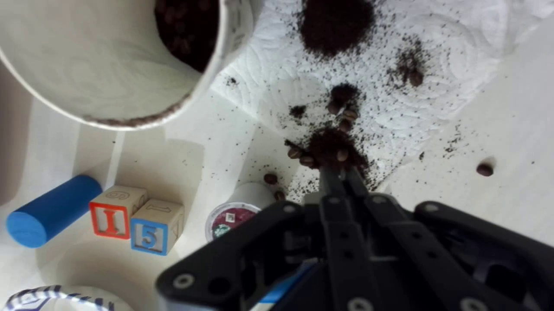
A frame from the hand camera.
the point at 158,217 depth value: 24.1 cm
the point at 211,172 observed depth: 24.9 cm
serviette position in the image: 458,30
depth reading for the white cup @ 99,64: 14.4 cm
